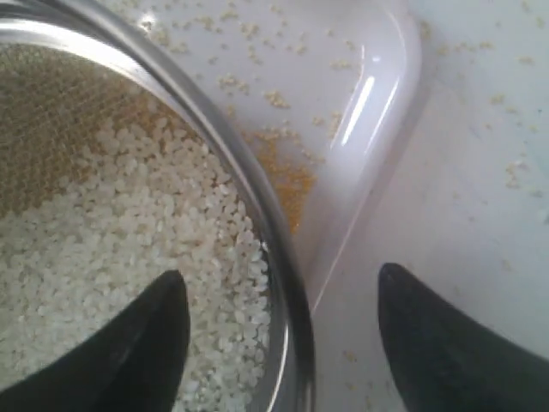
From the viewpoint of this photo, the tray @ (x=377, y=95) is 14 cm away.
The depth at the grains @ (x=129, y=249) is 15 cm.
In this image, the depth of the spot at (x=380, y=196) is roughly 15 cm.
From where the picture was taken, the spot at (x=315, y=237) is about 15 cm away.
In the real scene, the grains @ (x=129, y=249) and the spot at (x=380, y=196) are separated by 9 cm, point to point.
